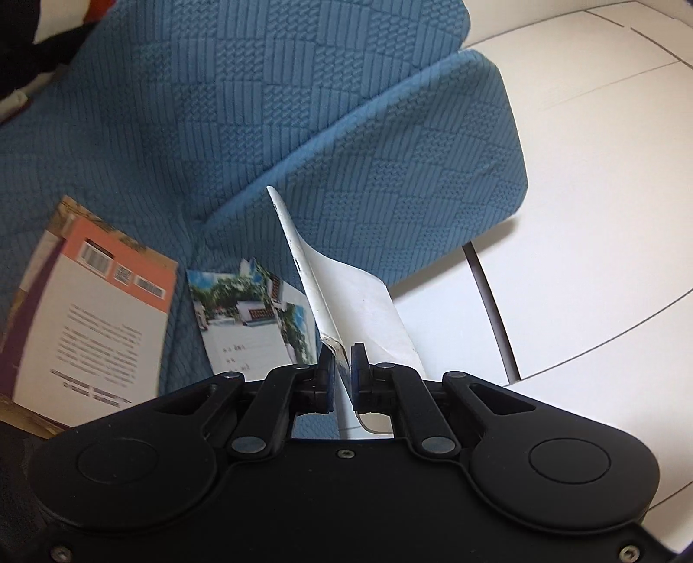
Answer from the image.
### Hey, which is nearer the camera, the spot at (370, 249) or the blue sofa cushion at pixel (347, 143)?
the blue sofa cushion at pixel (347, 143)

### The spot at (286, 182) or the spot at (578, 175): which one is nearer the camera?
the spot at (286, 182)

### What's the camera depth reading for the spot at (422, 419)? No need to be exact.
7 centimetres

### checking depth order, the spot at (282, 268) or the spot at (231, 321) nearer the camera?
the spot at (231, 321)

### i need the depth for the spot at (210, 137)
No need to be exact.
40 centimetres

